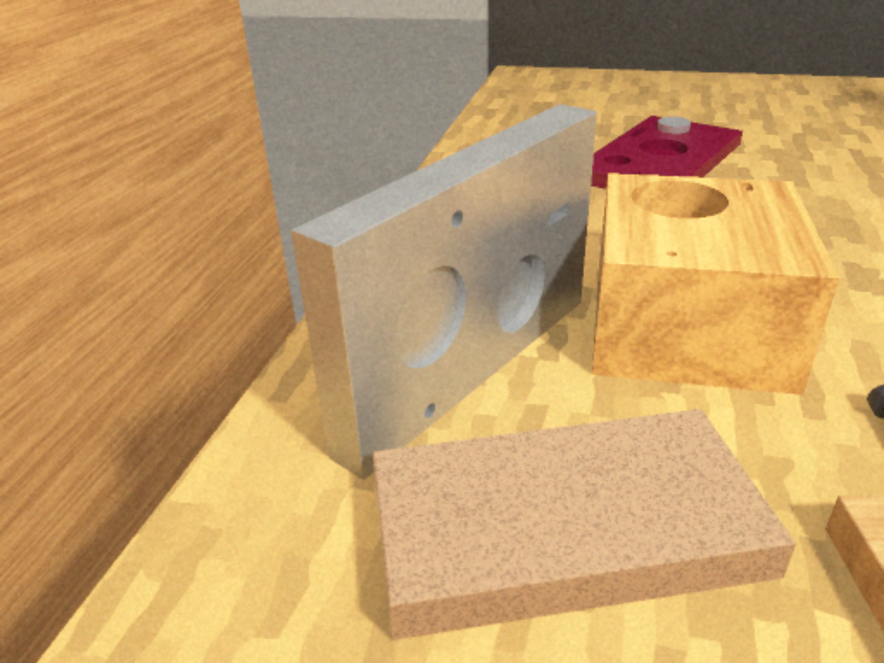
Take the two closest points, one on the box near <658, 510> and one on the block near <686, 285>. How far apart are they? 4 centimeters
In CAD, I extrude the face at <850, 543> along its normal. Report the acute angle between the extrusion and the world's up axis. 90°
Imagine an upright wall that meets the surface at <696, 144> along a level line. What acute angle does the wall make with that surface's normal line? 1°
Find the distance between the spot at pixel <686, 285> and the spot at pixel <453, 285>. 11 centimeters
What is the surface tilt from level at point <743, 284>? 90°
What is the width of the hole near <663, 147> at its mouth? 4 centimeters
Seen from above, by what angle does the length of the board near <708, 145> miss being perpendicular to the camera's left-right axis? 38°
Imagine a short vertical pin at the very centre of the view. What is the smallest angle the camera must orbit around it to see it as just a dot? 56°
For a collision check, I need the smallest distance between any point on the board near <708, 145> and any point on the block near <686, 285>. 11 centimeters
